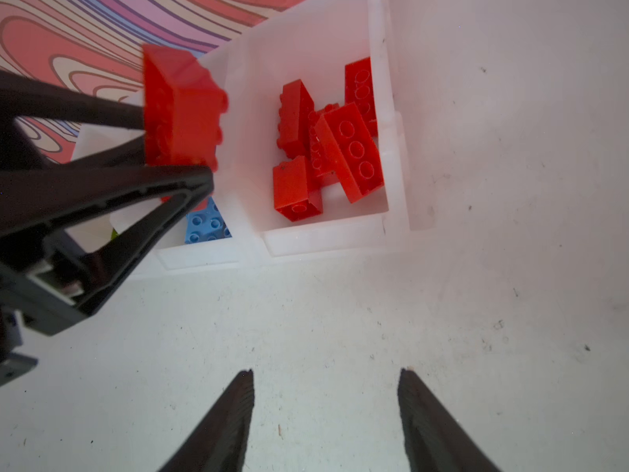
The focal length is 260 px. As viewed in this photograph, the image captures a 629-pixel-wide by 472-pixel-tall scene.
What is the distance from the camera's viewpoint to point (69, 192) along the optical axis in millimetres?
87

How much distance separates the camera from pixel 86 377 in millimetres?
326

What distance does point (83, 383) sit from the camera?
32.5cm

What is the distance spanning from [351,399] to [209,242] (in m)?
0.16

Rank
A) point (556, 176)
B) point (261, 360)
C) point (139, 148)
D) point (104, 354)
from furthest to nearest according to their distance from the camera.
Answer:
point (104, 354) → point (261, 360) → point (556, 176) → point (139, 148)

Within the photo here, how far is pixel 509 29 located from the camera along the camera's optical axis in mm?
208

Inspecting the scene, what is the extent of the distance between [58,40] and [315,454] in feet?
1.82

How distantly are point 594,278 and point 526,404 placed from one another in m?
0.08

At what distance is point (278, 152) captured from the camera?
0.24 m

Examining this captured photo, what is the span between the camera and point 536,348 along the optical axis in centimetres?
15.2

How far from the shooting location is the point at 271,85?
0.24 meters

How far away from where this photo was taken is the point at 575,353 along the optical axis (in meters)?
0.14

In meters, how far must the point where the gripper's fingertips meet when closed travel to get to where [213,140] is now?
0.11

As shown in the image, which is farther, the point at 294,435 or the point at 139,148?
the point at 294,435

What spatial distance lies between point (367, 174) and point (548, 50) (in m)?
0.16

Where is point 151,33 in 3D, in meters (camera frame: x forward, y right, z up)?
(0.368, -0.224, 0.262)

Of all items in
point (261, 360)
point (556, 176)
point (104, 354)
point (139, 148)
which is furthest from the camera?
point (104, 354)

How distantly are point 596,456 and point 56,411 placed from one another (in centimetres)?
51.2

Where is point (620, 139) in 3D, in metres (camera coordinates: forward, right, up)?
(0.159, 0.192, 0.057)

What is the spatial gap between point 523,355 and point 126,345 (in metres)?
0.38

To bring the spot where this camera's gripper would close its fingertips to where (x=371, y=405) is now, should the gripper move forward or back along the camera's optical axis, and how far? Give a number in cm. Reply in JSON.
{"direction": "forward", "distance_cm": 8.8}

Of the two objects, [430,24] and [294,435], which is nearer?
[294,435]

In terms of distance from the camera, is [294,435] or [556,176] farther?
[294,435]

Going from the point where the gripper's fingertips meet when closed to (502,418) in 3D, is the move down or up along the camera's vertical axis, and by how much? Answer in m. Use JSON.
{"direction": "down", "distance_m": 0.050}

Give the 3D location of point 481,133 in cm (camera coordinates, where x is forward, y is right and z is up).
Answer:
(19.7, 12.7, 7.4)

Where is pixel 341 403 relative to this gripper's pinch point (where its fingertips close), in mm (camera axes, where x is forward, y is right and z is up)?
(97, 18, -64)

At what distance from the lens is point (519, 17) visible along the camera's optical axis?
0.21m
